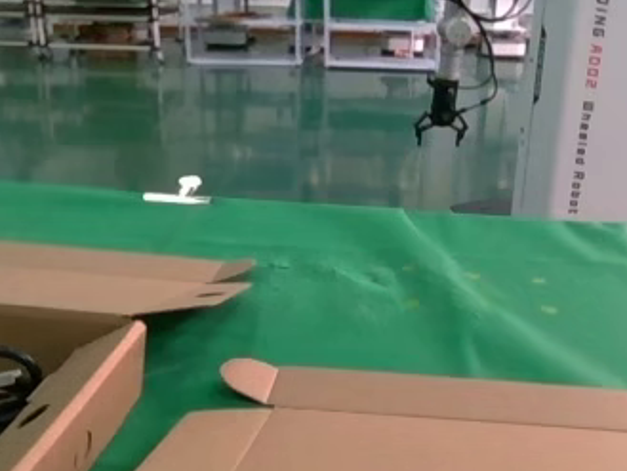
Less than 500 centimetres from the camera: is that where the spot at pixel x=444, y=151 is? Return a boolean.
true

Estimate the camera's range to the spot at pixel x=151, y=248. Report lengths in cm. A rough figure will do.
Estimated at 70 centimetres.

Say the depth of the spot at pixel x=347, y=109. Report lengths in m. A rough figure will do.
Roughly 3.96 metres.

